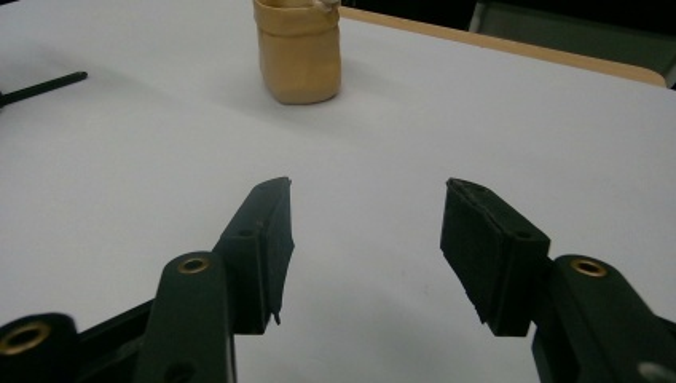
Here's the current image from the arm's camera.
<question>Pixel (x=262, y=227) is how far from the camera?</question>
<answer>Approximately 7.7 cm</answer>
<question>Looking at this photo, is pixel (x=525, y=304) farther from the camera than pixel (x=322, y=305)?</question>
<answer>No</answer>
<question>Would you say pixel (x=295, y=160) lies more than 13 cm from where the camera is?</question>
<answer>Yes</answer>
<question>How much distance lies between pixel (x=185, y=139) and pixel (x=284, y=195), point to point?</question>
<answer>Approximately 20.6 cm</answer>
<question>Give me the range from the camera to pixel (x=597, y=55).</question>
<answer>Approximately 137.6 cm</answer>
